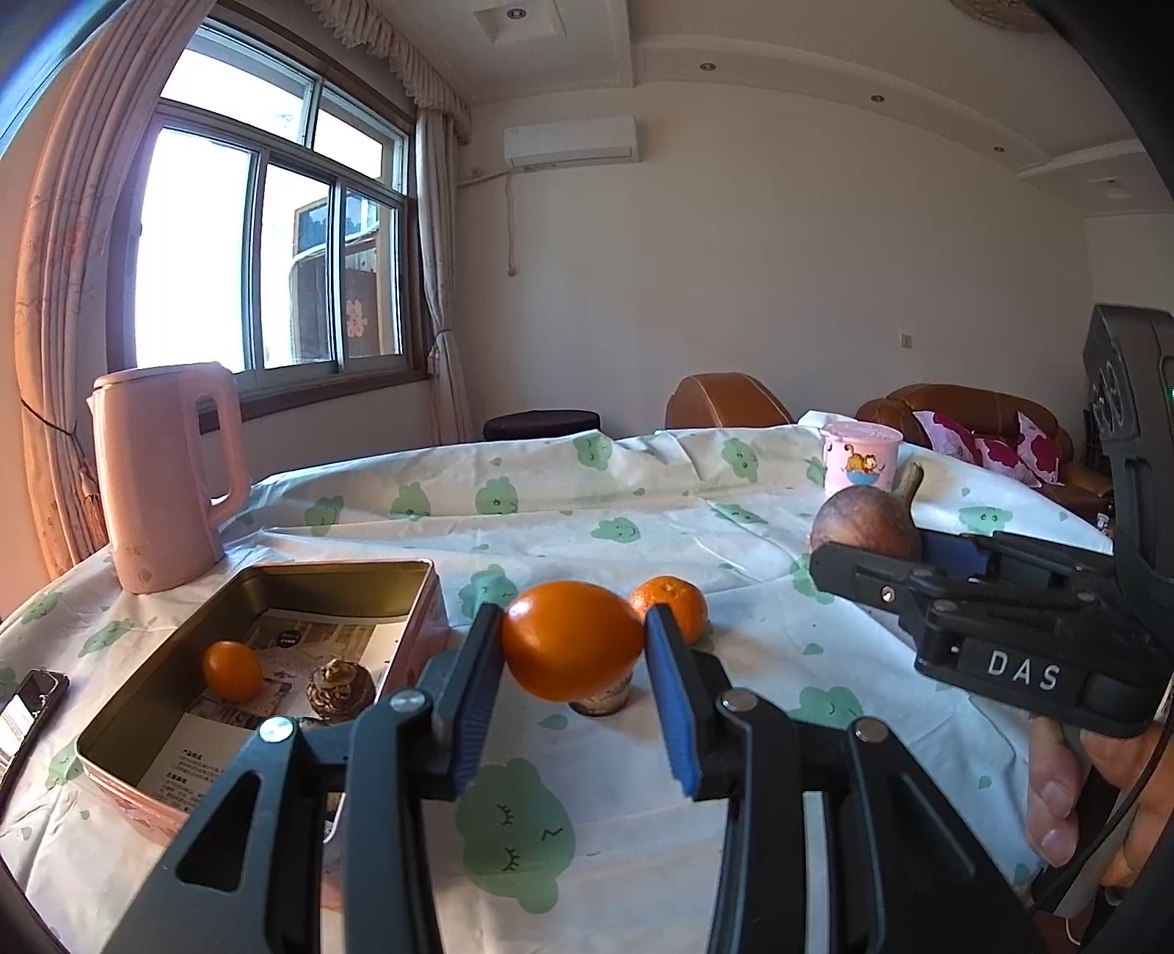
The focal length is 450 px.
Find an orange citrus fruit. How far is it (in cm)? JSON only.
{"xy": [572, 637], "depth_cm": 10.5}
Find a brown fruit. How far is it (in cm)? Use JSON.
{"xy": [866, 518], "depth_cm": 13.9}
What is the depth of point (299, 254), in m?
1.36
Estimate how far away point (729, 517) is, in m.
0.42
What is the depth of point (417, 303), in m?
2.17
